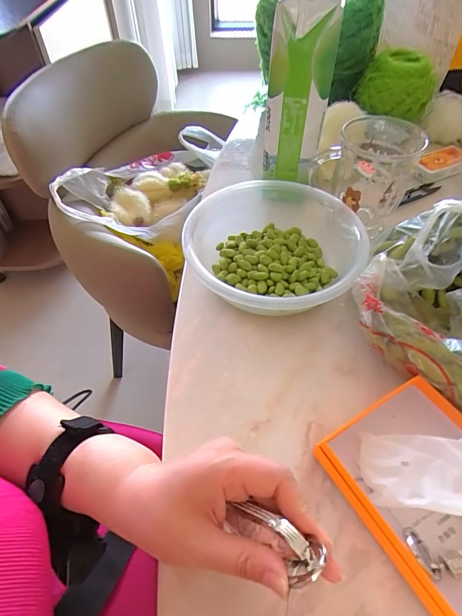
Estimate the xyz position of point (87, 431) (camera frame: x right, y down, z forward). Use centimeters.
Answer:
(-11.1, 9.6, 28.0)

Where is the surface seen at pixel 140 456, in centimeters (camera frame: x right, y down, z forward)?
(-6.6, 10.9, 26.4)

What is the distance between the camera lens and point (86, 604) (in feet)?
0.945

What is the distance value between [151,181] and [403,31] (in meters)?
0.552

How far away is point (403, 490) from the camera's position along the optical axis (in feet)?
0.848

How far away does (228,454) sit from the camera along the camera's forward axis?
22.0 cm

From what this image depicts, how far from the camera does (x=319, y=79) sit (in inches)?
15.07

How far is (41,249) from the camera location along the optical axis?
128.9 centimetres

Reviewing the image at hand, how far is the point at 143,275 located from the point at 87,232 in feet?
0.383

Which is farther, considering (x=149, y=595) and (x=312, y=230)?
(x=312, y=230)

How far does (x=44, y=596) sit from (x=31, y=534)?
1.32 inches

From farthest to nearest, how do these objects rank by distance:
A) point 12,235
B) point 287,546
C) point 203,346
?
point 12,235 → point 203,346 → point 287,546

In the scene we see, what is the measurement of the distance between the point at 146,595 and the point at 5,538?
0.182 m

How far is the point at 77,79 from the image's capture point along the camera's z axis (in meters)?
0.700

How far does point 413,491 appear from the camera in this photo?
0.843 feet

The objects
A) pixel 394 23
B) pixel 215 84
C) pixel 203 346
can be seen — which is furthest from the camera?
pixel 215 84

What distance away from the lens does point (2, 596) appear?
191 millimetres

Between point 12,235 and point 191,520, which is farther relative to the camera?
point 12,235

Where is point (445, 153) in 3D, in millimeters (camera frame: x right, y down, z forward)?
(325, -234, 548)

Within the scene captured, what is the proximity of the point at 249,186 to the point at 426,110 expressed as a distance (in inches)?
14.46

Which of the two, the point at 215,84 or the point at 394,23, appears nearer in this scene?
the point at 394,23

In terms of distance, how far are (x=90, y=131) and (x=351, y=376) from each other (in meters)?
0.794

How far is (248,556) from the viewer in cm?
19.8
